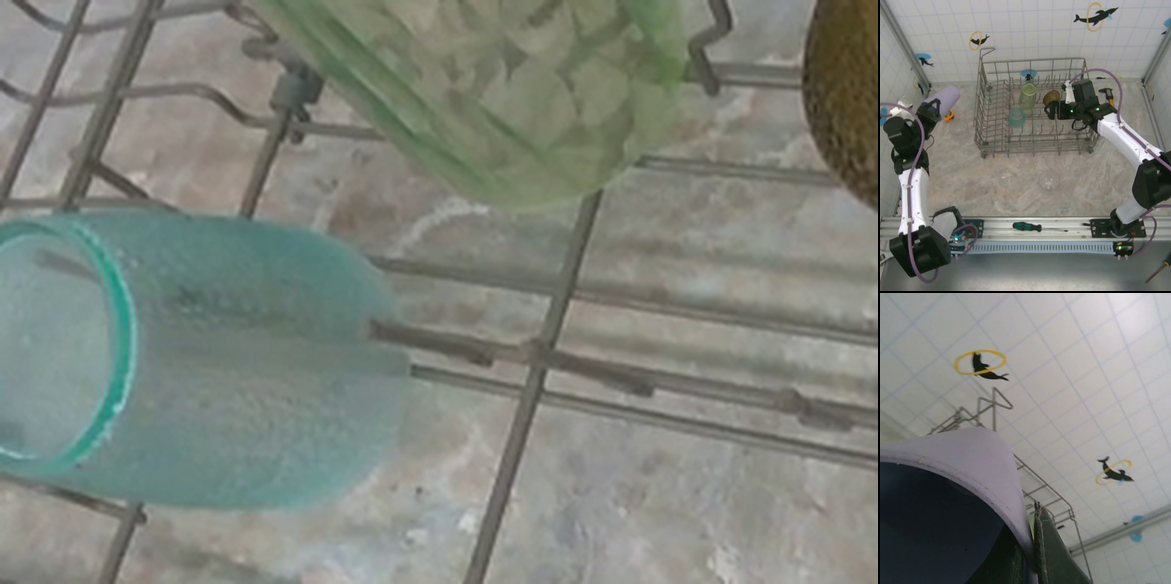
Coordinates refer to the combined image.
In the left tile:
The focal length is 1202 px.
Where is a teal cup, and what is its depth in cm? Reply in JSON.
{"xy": [166, 362], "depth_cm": 24.2}
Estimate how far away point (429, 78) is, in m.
0.244
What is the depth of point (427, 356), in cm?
36.0
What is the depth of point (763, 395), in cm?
29.1
